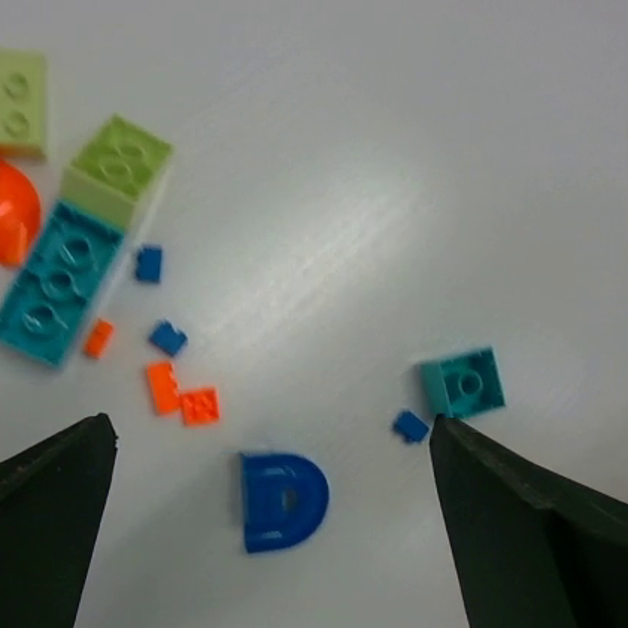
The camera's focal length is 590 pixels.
1. If a person described the lime-green lego seen at (0, 123) as being to the left of the square teal plastic brick seen at (461, 384) here, did they make an error?
no
2. From the camera's view, to catch the lime-green lego seen at (0, 123) before it topples sideways into the square teal plastic brick seen at (461, 384), put the support on its left or right side?
right
